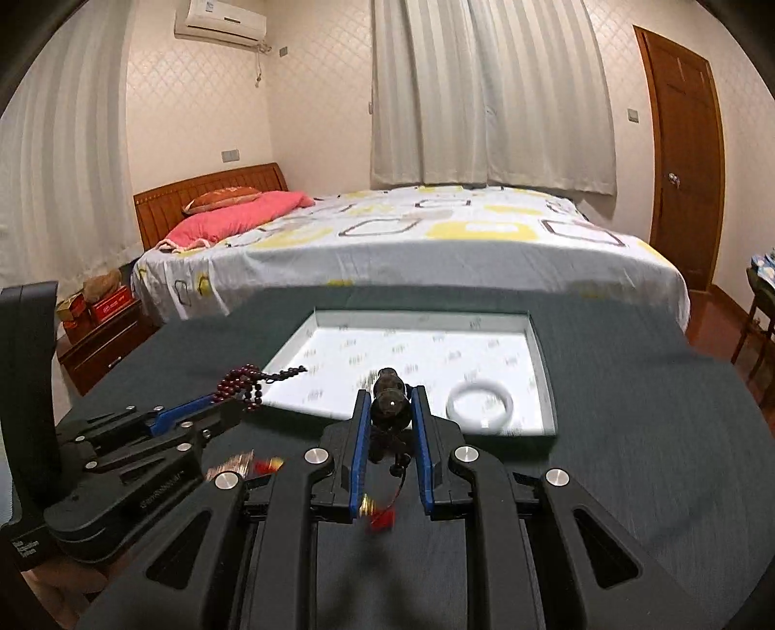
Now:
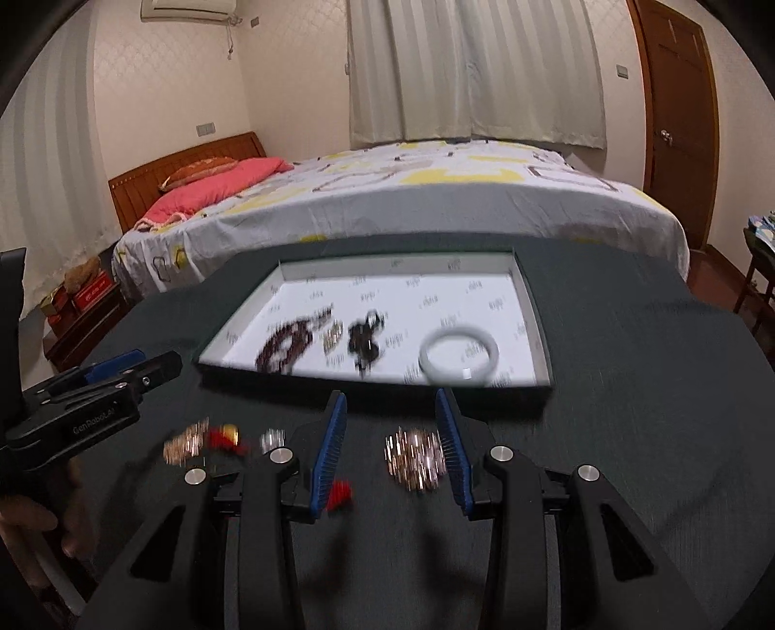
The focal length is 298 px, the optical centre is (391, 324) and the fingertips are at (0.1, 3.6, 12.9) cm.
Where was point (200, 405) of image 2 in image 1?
[242, 438]
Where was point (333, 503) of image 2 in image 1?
[378, 526]
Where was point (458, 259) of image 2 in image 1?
[479, 318]
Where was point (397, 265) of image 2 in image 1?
[424, 321]
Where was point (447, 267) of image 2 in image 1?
[469, 325]
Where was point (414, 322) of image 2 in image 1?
[440, 375]
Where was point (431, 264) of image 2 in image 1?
[455, 322]
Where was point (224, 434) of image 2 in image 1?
[270, 466]
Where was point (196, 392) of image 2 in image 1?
[237, 425]
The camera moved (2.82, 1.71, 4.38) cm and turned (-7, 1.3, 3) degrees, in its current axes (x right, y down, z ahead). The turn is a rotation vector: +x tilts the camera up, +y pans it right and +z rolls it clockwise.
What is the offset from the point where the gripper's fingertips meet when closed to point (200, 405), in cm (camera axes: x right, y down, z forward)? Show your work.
In image 1: (242, 438)
Lens distortion: too large to triangulate
Estimated depth ≈ 24.6 cm
Right of the camera ≈ -19.3 cm
Down from the camera ≈ 8.1 cm
From the fingertips = (right, down, depth) - fingertips = (-19.3, 8.1, 24.6) - (0.1, 3.6, 12.9) = (-19.4, 4.5, 11.7) cm
Between the fingers? no
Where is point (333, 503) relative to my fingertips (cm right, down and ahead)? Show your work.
In image 1: (378, 526)
Lens distortion: too large to triangulate
Estimated depth ≈ 15.7 cm
Right of the camera ≈ -3.6 cm
Down from the camera ≈ 11.0 cm
From the fingertips = (right, down, depth) - fingertips = (-3.6, 11.0, 15.7) - (0.1, 3.6, 12.9) = (-3.7, 7.4, 2.8) cm
Between the fingers? no
